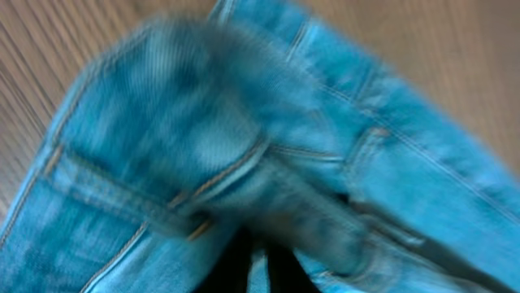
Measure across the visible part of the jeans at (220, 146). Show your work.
Real size ≈ 26.2 cm
Edge pixels: (41, 146), (482, 146)
Size in pixels = 482 - 41 = 441 px
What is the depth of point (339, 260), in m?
0.16
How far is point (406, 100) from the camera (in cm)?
15.8
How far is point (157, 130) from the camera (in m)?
0.14
